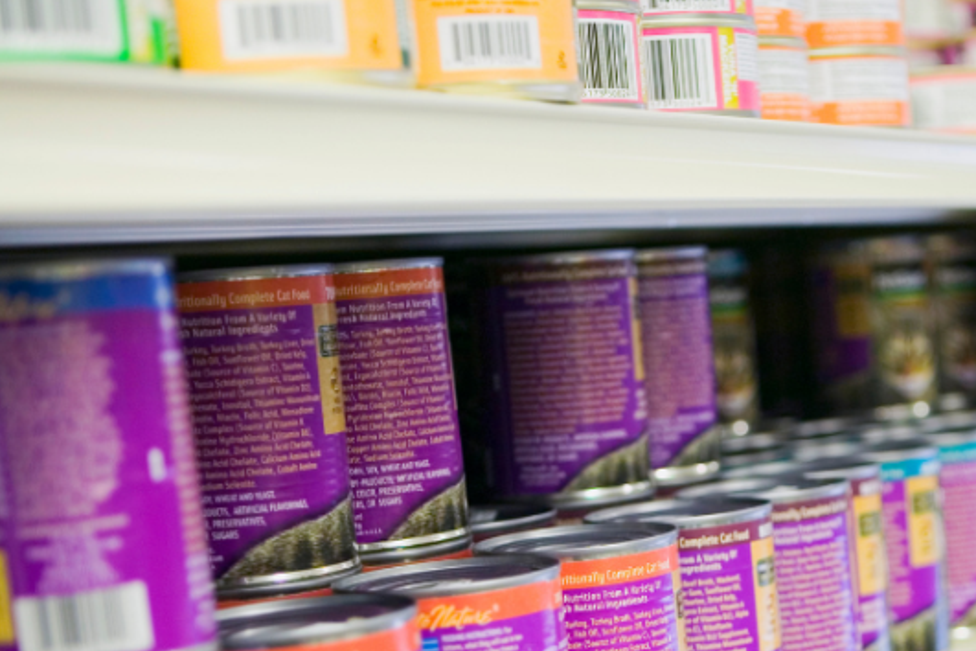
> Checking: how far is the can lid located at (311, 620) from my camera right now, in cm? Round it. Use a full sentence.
The camera sees the can lid located at (311, 620) at a depth of 85 cm.
